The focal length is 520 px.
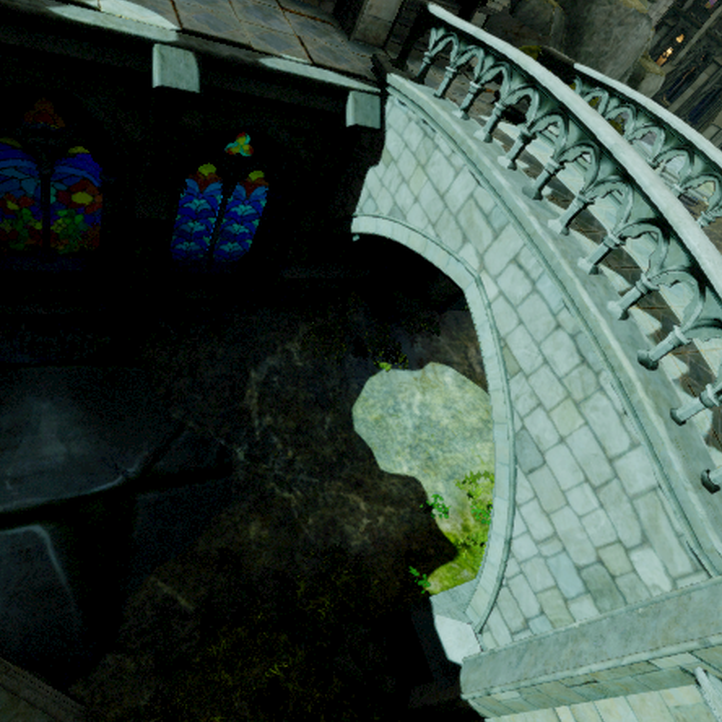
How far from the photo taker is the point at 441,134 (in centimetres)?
797

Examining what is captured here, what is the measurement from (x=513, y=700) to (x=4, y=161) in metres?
22.8

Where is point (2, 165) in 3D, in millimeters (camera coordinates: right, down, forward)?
(-13536, -7416, 19153)

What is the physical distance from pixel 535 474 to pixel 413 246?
13.7ft

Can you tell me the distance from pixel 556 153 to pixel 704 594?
16.9 ft

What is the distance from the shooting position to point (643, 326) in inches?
272

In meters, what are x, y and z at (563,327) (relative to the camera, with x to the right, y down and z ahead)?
(2.53, -0.43, 6.53)

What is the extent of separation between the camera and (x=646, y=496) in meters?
5.83

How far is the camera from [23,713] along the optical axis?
7.23 meters

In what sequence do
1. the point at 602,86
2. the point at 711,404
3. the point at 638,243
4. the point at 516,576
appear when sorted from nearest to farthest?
the point at 711,404, the point at 516,576, the point at 638,243, the point at 602,86

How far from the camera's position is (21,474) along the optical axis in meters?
9.16

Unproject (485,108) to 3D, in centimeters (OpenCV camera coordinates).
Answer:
(259, -529, 1070)

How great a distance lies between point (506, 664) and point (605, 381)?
402 cm

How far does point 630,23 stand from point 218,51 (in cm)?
1194

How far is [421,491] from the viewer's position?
11929mm

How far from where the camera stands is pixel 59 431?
983 centimetres

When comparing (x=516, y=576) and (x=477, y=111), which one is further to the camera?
(x=477, y=111)

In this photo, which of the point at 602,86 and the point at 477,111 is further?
the point at 477,111

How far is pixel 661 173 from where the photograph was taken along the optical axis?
3104 centimetres

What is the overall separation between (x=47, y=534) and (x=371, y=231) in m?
7.77

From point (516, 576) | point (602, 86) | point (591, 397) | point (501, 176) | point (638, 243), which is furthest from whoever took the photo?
point (602, 86)

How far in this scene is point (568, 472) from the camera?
6645 millimetres

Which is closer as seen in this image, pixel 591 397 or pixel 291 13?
pixel 591 397
